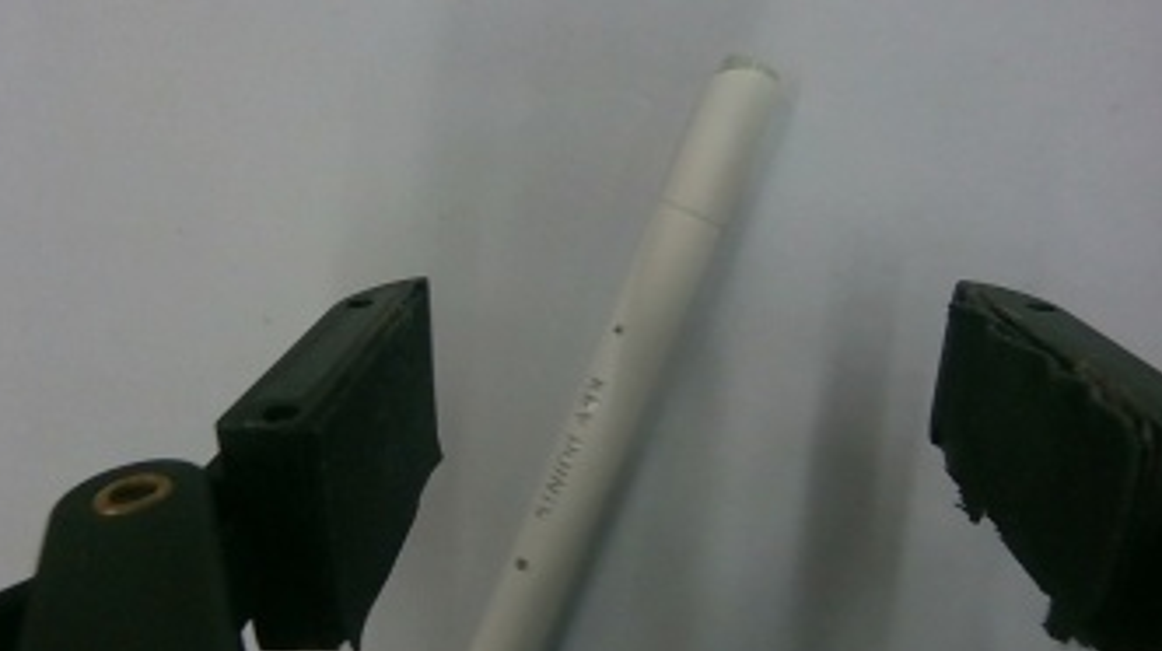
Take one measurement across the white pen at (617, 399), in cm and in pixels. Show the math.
Real span ~ 1.2 cm
Endpoints: (582, 385), (640, 409)
Apparent span = sqrt((640 - 582)**2 + (409 - 385)**2) = 63 px
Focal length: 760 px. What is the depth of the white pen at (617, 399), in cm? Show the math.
Distance = focal length * real span / apparent span = 760 * 1.2 / 63 = 14.5 cm
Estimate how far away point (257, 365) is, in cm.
17.4
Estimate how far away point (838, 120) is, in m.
0.137
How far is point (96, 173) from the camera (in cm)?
18.7
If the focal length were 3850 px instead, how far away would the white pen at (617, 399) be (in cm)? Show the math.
Distance = focal length * real span / apparent span = 3850 * 1.2 / 63 = 73.3 cm
